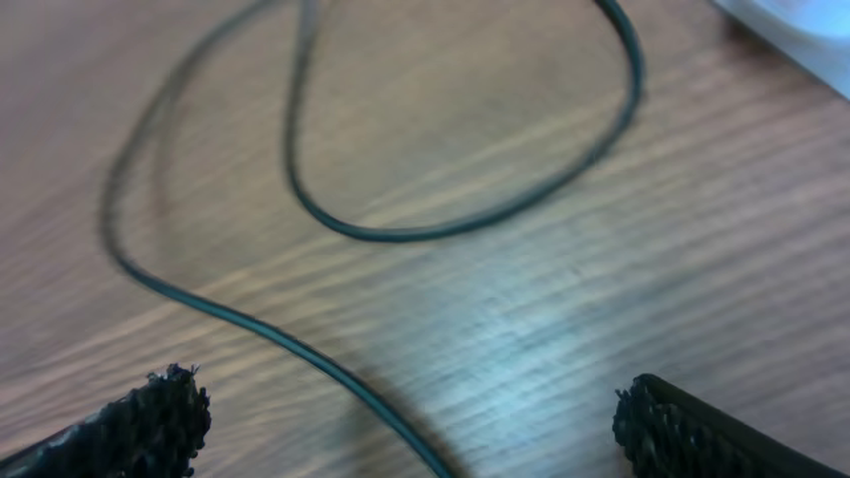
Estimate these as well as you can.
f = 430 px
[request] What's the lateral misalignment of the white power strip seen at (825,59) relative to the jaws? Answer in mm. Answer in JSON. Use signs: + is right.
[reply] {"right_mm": 126}
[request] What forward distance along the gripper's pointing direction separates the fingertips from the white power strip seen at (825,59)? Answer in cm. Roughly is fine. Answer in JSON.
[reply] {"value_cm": 7}
